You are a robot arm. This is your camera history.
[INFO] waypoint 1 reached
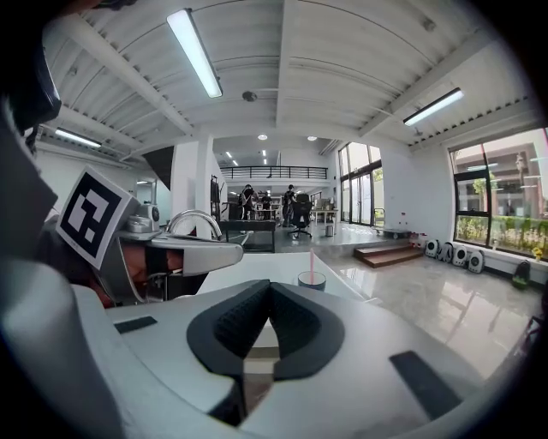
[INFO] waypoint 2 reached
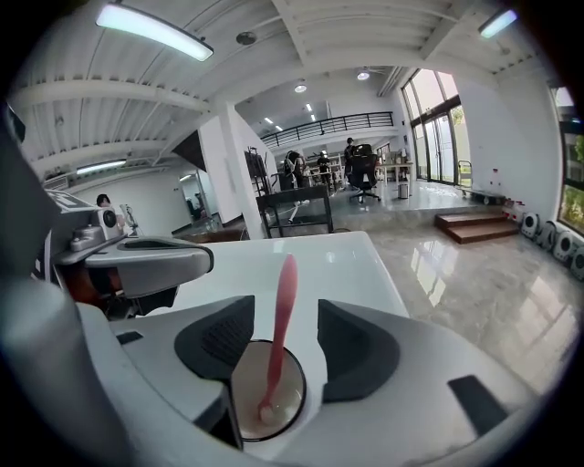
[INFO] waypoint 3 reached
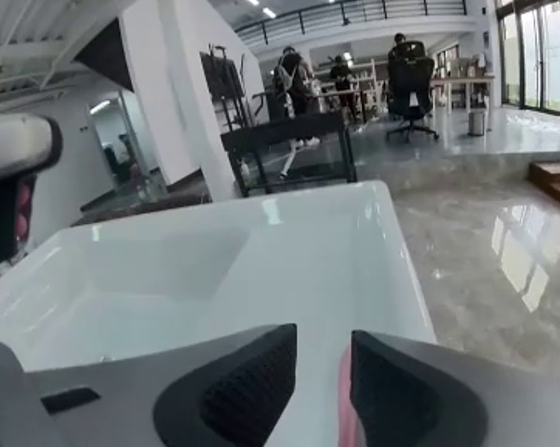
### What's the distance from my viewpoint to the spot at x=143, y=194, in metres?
Roughly 3.13 metres

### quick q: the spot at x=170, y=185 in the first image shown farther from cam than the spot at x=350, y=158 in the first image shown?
No

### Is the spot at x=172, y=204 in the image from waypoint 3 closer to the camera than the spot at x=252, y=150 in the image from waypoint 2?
Yes

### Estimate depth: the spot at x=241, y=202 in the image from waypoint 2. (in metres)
Roughly 2.28 metres

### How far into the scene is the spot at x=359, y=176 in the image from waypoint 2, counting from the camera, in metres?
Roughly 2.24 metres

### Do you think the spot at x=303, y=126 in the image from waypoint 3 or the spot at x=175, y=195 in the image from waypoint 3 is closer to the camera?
The spot at x=303, y=126 in the image from waypoint 3

